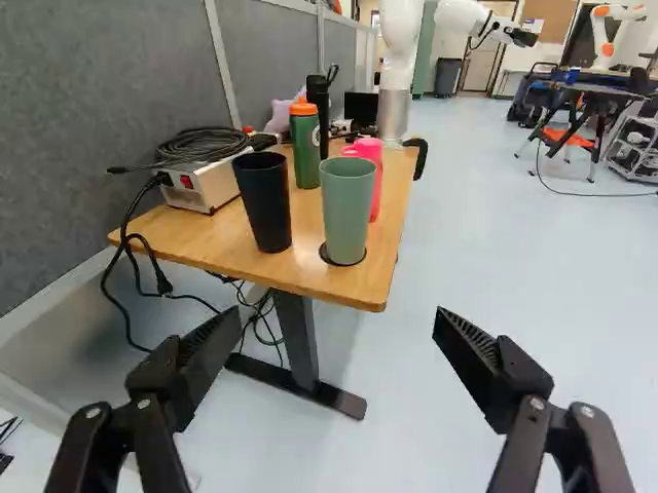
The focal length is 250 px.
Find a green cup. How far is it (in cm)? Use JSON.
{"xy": [348, 209], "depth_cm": 36.9}
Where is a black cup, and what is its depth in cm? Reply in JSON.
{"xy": [264, 200], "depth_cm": 39.8}
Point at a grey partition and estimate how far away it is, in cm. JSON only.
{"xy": [124, 113], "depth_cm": 54.0}
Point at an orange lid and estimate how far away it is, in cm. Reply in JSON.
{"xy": [303, 109], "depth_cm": 57.9}
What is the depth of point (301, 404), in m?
0.890
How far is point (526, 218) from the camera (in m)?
1.957
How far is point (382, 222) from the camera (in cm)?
56.8
